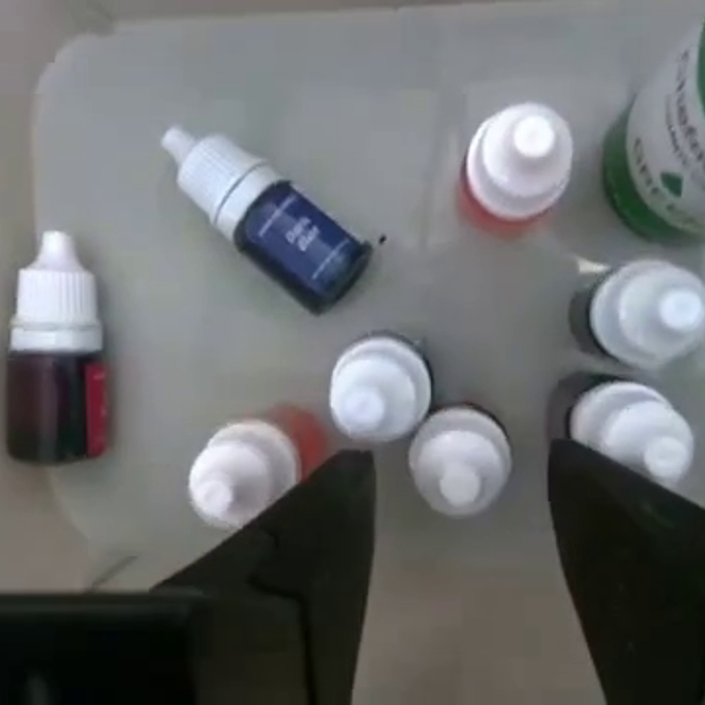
To guide a person at the camera from the small white-capped bottle at (459, 451) to the small dark-labelled bottle at (57, 371), do I say go left or right? -> left
If the small dark-labelled bottle at (57, 371) were mistakenly moved to exactly where the small white-capped bottle at (459, 451) is, would it shift to the left or right? -> right
